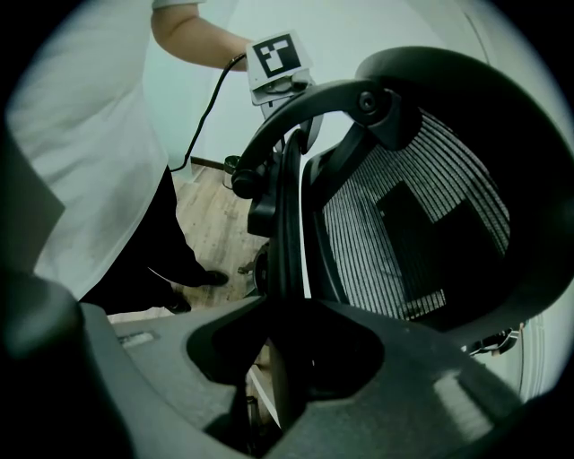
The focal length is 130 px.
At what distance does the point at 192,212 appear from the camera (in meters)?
1.21

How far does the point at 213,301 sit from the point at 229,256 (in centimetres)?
41.2

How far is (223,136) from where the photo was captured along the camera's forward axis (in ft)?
4.25

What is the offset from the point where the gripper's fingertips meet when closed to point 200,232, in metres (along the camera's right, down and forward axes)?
(-0.822, -0.027, 1.047)

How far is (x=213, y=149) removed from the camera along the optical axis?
4.613 ft

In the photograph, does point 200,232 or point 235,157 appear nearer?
point 200,232

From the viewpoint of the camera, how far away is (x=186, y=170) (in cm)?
130.1

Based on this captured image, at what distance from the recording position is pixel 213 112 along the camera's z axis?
1.06m

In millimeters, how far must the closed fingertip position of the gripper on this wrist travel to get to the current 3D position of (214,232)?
1311

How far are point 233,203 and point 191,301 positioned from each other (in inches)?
42.02

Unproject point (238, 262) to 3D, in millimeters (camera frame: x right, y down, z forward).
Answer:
(-453, 297, 1178)

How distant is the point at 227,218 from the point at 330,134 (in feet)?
4.76

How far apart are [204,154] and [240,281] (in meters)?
1.61

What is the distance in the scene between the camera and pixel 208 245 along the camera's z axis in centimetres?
113.4

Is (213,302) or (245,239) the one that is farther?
(245,239)

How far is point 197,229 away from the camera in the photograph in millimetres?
1157

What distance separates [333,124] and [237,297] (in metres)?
1.94

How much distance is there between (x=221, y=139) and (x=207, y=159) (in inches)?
14.10

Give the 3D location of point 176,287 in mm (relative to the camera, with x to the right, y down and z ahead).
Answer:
(-894, 462, 853)

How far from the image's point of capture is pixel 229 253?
118.2 cm

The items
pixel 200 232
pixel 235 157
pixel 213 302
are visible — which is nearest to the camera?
pixel 213 302

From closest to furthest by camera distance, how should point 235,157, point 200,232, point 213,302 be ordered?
1. point 213,302
2. point 200,232
3. point 235,157

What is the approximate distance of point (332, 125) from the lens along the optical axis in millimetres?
1194

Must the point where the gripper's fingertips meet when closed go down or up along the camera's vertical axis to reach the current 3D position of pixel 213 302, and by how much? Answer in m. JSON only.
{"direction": "down", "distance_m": 0.533}

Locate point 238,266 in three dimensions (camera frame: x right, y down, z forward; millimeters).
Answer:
(-448, 334, 1160)
